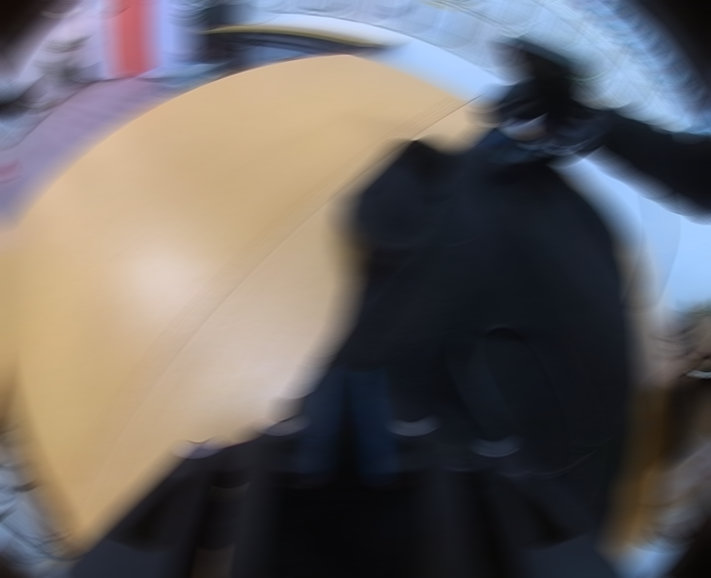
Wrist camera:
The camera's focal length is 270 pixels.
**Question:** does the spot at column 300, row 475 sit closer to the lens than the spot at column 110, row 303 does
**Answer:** Yep

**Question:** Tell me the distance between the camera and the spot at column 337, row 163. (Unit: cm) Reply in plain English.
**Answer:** It's about 26.1cm away.

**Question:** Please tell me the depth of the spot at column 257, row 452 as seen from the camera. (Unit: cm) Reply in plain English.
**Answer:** It's 6.1cm away.

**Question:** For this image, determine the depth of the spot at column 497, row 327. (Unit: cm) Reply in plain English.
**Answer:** 16.2cm.

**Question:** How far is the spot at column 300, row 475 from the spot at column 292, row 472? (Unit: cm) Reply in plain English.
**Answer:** 0.2cm

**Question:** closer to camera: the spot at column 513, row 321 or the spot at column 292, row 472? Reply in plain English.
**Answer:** The spot at column 292, row 472 is nearer the lens.

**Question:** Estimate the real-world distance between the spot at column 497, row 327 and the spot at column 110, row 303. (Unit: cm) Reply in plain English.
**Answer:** About 27.5cm.

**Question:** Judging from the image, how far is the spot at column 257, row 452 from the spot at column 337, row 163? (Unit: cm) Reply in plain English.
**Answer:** 27.1cm or so.

